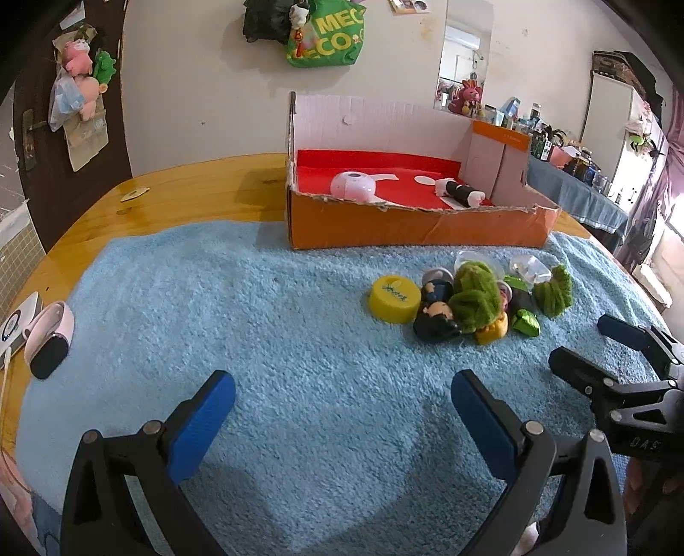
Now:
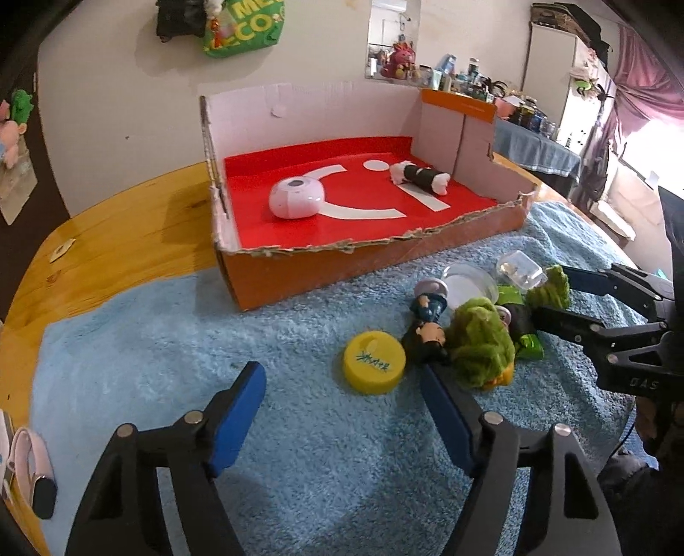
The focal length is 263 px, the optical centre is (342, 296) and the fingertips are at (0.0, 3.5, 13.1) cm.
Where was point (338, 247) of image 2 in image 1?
[376, 205]
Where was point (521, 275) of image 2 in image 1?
[532, 275]
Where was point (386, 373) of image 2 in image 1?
[403, 302]
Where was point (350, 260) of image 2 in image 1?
[384, 224]
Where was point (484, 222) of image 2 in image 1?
[502, 225]
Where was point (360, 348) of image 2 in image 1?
[386, 283]
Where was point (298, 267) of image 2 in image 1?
[344, 218]
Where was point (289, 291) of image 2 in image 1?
[333, 241]
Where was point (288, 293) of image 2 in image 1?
[332, 243]
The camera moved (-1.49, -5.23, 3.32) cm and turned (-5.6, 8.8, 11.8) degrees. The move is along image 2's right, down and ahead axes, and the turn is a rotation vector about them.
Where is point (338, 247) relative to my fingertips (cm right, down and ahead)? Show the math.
In image 1: (376, 205)
Lens distortion: too large to triangulate
Depth by eye: about 12.3 cm
Right of the camera = (x - centre x) * depth / focal length = (338 - 342) * 12.3 / 263 = -0.2 cm
Down from the camera = (y - centre y) * depth / focal length = (247 - 296) * 12.3 / 263 = -2.3 cm
Offset = (right, down, depth) - fingertips = (-0.2, -2.3, 12.3) - (0.0, 3.5, 13.1) = (-0.2, -5.8, -0.8) cm
Would closing now pinch that exact spot? no
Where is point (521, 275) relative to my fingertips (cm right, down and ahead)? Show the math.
In image 1: (532, 275)
Lens distortion: too large to triangulate
Depth by eye: about 17.0 cm
Right of the camera: about 14.0 cm
Down from the camera: about -1.6 cm
Offset = (right, down, depth) - fingertips = (14.0, -1.6, 17.0) - (0.0, 3.5, 13.1) = (14.0, -5.1, 3.9) cm
Would closing now pinch that exact spot? no
